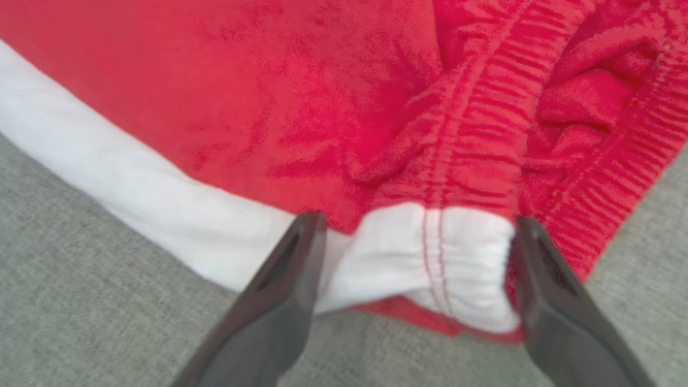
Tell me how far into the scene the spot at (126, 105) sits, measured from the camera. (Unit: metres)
0.137
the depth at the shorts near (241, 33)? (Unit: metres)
0.136
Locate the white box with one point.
no white box visible
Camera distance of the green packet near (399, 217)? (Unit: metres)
not in view
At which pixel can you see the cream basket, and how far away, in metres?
can't see any cream basket
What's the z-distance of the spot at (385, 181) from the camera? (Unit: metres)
0.112
